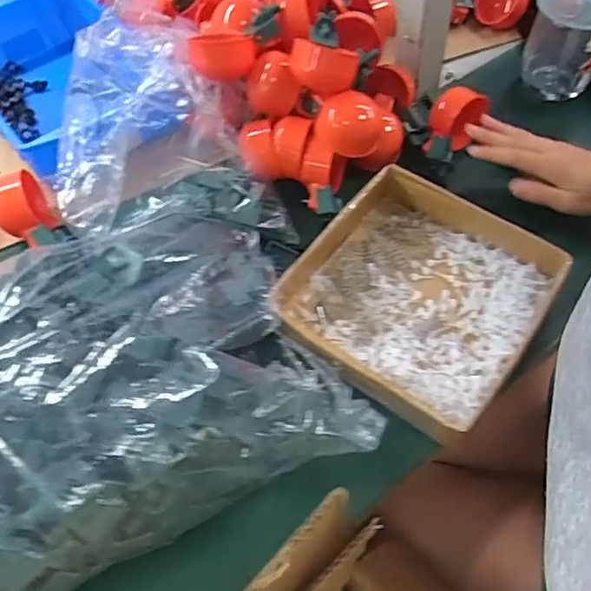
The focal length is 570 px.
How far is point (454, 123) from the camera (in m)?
0.56
